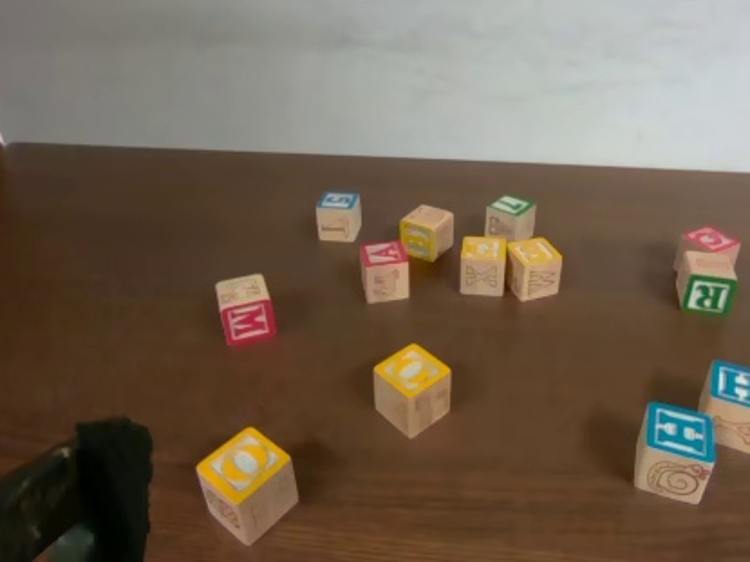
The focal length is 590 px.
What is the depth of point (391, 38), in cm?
57.7
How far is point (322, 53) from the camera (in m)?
0.59
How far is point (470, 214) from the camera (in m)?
0.53
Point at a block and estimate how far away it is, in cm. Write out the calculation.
Location: (246, 479)
Opposite edges: (213, 515), (282, 451)
Apparent size = sqrt((282 - 213)**2 + (515 - 451)**2) = 94 px
Physical size ~ 4.1 cm
Depth = focal length * physical size / apparent size = 590 * 4.1 / 94 = 25.7 cm
